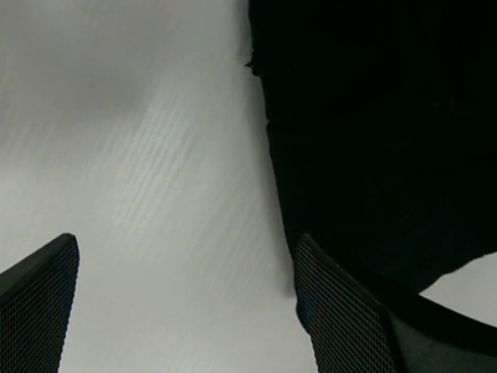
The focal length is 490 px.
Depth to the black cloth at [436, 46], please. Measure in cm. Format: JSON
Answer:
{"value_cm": 17.1}
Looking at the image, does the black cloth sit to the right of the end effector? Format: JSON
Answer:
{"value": true}
